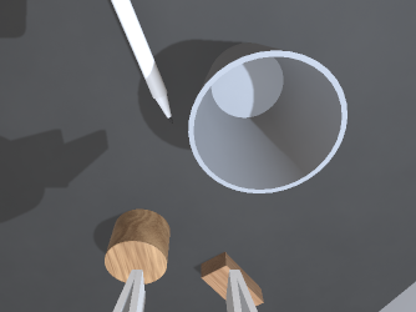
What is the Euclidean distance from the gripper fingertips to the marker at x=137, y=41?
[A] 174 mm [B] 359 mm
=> A
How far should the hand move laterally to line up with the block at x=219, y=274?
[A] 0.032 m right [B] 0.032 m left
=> A
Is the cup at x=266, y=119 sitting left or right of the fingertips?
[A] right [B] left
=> A
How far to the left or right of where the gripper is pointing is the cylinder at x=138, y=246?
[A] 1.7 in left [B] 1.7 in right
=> A
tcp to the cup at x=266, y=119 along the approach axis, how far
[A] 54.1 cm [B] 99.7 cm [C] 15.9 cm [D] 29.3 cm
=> C
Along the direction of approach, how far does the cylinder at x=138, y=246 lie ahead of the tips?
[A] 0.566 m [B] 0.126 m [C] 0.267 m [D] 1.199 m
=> B
